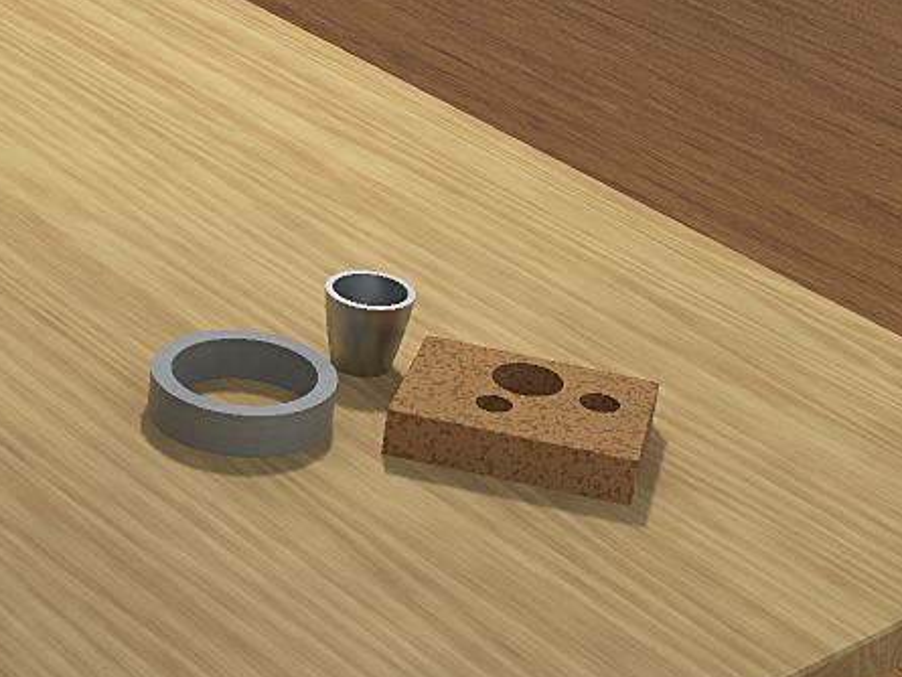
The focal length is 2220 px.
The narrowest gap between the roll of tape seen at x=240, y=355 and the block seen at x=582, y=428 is 0.031 meters.
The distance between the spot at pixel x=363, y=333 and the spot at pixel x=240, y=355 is 0.067 meters.
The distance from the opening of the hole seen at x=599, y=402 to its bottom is 0.010 meters.
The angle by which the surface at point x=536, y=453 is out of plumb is 1 deg.
